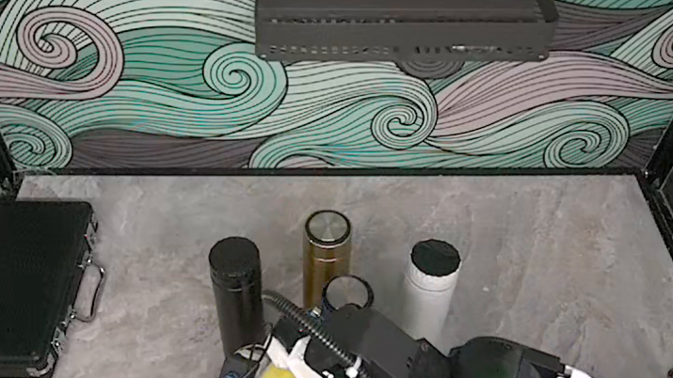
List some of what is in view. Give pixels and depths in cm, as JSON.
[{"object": "black hard case", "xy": [10, 274], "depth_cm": 102.3}]
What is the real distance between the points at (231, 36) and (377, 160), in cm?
36.1
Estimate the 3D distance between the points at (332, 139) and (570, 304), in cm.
48.4
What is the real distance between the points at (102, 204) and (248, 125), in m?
0.292
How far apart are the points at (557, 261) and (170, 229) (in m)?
0.644
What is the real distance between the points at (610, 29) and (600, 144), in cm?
24.8
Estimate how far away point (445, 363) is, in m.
0.510
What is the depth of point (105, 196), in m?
1.212
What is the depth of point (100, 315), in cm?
104.5
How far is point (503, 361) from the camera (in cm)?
47.3
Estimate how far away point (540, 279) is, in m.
1.088
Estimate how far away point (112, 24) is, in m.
1.059
